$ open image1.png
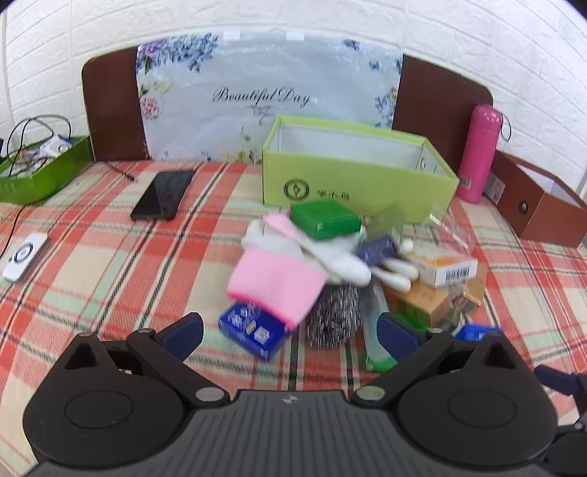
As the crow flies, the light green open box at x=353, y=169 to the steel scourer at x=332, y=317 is 197 millimetres.
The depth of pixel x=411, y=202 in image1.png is 357 millimetres.
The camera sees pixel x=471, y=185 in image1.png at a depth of 437 millimetres.
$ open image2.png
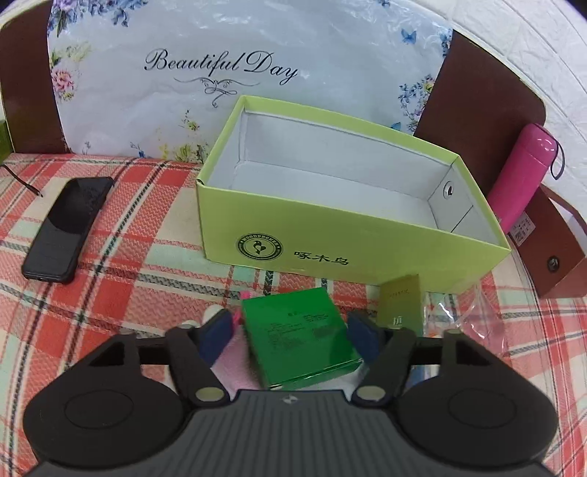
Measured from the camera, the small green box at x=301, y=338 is 144 millimetres away.
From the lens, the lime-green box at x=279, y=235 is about 198 millimetres away.
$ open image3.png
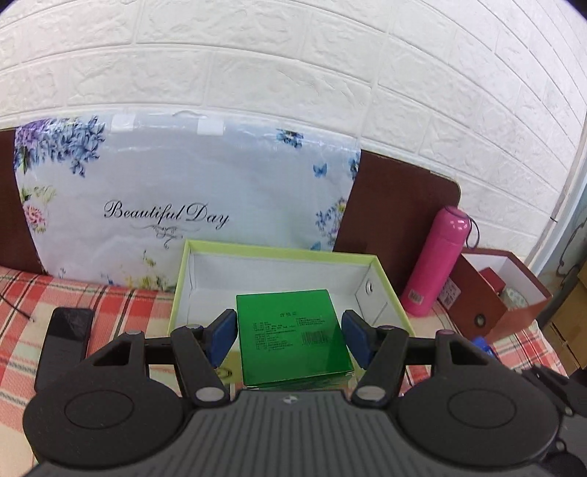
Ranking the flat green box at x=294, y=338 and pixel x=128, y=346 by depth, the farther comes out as the flat green box at x=294, y=338.
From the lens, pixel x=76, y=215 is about 290 millimetres away.
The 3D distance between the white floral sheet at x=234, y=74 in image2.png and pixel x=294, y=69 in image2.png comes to 63 millimetres.
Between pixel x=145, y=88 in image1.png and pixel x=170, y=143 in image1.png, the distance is 130 millimetres.
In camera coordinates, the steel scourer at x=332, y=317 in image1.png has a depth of 231 millimetres.
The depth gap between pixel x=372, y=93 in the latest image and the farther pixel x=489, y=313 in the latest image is 66 millimetres.
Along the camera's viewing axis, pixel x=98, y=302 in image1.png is 250 millimetres out.
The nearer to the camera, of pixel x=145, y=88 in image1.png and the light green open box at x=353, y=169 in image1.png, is the light green open box at x=353, y=169 in image1.png.
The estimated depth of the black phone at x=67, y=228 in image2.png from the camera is 211 millimetres.
